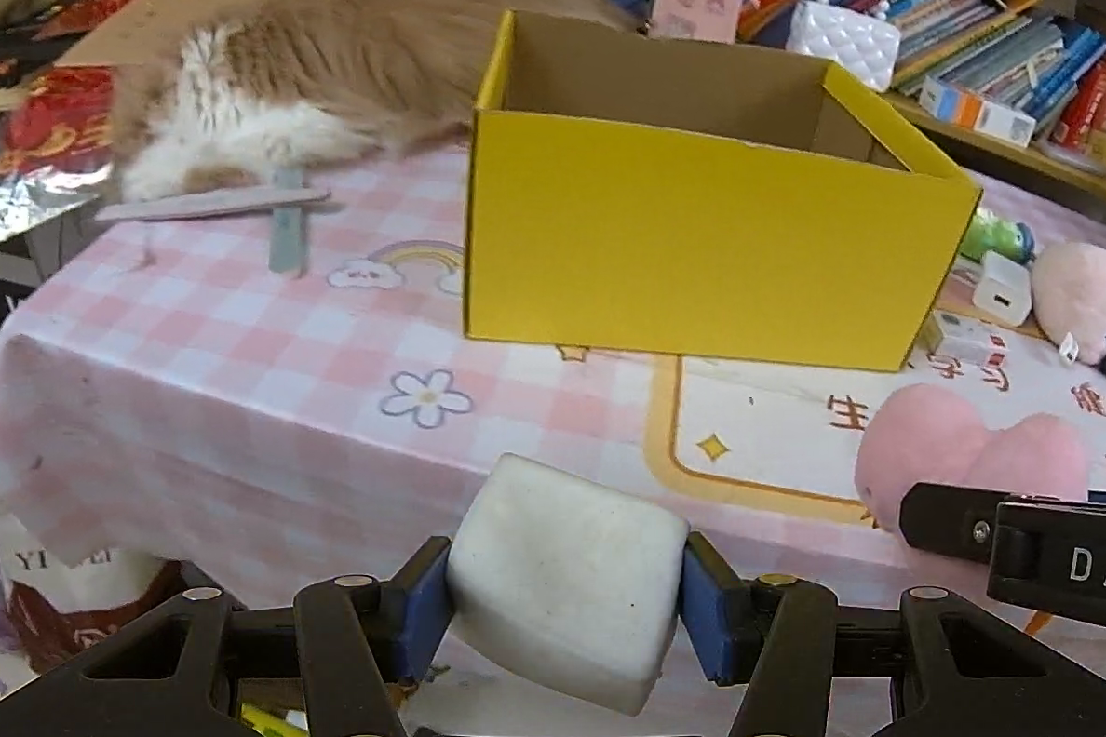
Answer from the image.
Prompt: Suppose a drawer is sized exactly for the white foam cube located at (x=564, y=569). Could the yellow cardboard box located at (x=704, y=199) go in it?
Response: No

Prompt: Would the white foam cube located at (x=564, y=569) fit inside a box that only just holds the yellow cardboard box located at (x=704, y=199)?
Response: Yes

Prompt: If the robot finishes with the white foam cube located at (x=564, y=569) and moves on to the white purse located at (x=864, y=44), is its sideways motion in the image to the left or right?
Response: Right

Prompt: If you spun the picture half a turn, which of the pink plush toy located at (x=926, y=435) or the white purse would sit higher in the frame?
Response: The pink plush toy

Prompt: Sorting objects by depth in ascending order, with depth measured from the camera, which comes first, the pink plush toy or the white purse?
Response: The pink plush toy

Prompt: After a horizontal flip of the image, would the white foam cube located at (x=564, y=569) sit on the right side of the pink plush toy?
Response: Yes

